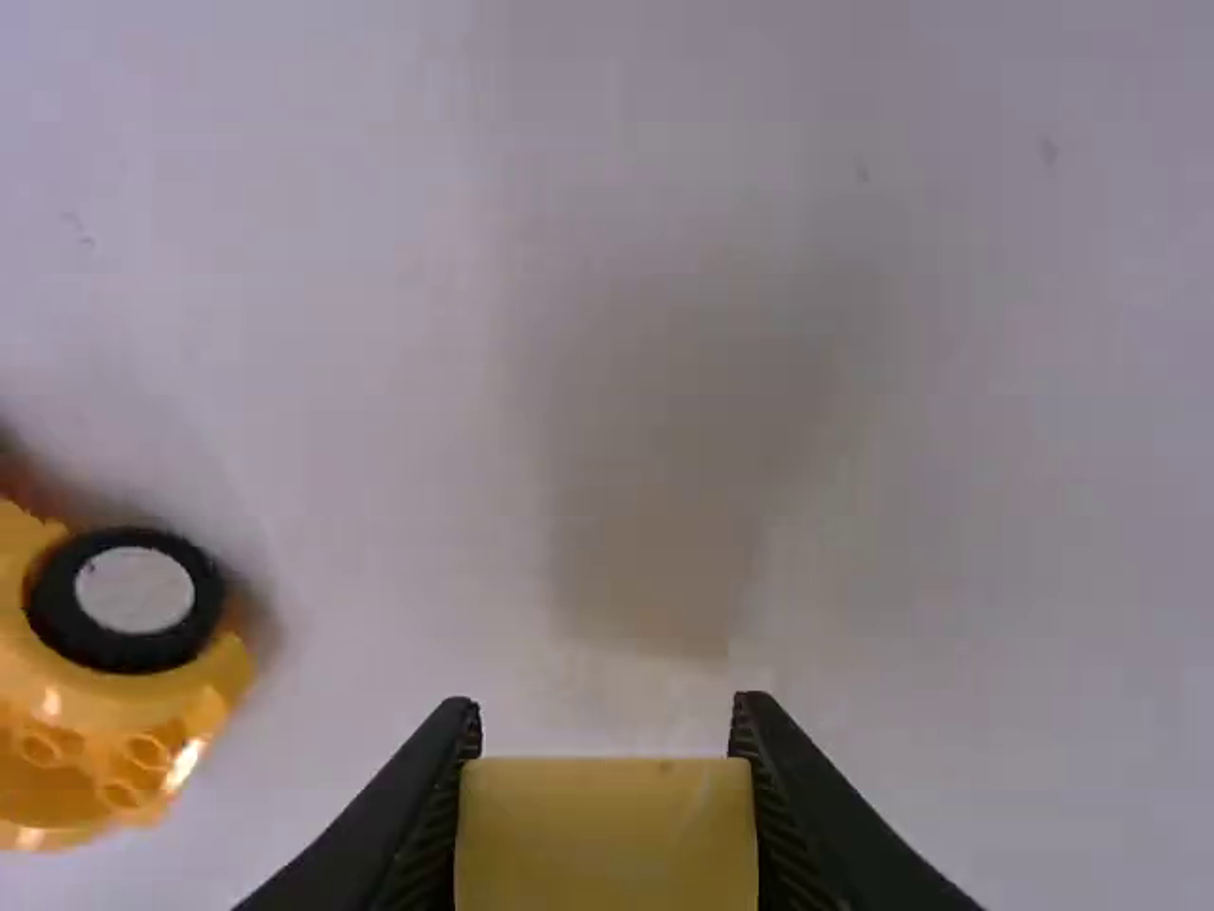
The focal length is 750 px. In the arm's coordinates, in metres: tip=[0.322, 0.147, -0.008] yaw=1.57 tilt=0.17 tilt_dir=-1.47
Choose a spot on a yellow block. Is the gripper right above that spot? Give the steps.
Yellow block: at (607, 834)
Where the gripper would land: (614, 737)
Offset right in the image: about 0.002 m
Offset up in the image: about 0.006 m, after correcting for the viewing angle (in raw pixels, the point is below the landing spot)
Image right, in the arm's axes = (cos(yaw), sin(yaw)) = (cos(1.57), sin(1.57)) = (0.001, 1.000)
Image up, in the arm's axes = (-sin(yaw), cos(yaw)) = (-1.000, 0.001)
Move = offset right * image right + offset up * image up = 0.002 * (0.001, 1.000) + 0.006 * (-1.000, 0.001) = (-0.006, 0.002) m
Target = tip + move = (0.322, 0.147) + (-0.006, 0.002) = (0.316, 0.149) m
Distance to move = sqrt((-0.006)^2 + 0.002^2) = 0.006 m
Lined up (within 0.02 m)? 0.006 < 0.02, so yes
